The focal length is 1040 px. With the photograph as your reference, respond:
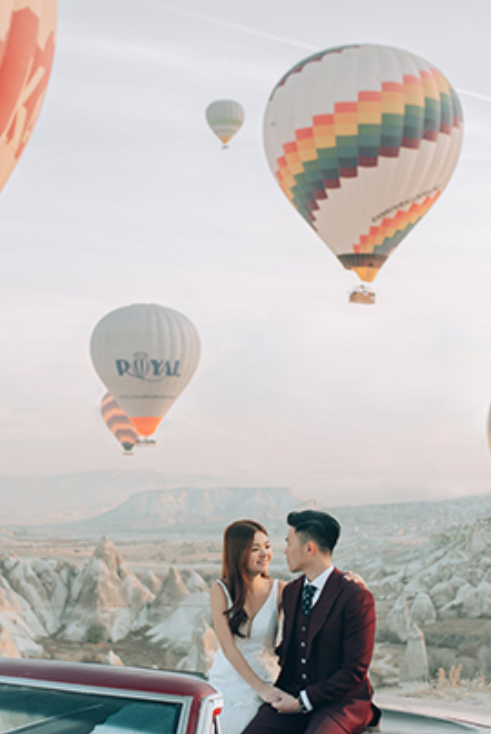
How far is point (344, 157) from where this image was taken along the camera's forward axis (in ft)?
71.2

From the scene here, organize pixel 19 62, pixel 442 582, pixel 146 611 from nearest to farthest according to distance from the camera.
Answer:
pixel 19 62 → pixel 146 611 → pixel 442 582

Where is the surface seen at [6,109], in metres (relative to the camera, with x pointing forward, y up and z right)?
(11.16, 2.71, -2.53)

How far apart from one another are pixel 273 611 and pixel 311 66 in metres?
19.2

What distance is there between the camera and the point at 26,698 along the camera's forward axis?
8.85 feet

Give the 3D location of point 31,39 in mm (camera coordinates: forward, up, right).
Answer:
(11346, 3508, -2289)

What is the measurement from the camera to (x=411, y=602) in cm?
2480

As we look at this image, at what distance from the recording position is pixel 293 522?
4.22 meters

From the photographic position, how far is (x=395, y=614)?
21.1m

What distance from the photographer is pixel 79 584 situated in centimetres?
2175

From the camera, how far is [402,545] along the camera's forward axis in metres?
38.6

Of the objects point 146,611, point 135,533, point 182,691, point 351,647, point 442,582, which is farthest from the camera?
point 135,533

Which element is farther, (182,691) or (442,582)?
(442,582)

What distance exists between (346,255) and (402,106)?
12.0ft

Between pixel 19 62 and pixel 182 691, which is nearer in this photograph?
pixel 182 691

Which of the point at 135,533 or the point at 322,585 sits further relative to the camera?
the point at 135,533

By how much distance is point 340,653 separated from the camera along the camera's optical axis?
3.94 m

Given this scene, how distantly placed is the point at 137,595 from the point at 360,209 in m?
9.45

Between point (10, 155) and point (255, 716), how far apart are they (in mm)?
9003

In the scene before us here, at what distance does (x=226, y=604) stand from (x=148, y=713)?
1.72 metres

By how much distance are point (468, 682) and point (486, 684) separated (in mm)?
264

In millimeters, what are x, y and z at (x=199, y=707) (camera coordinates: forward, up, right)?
(2550, -854, -116)

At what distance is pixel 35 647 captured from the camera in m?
18.2
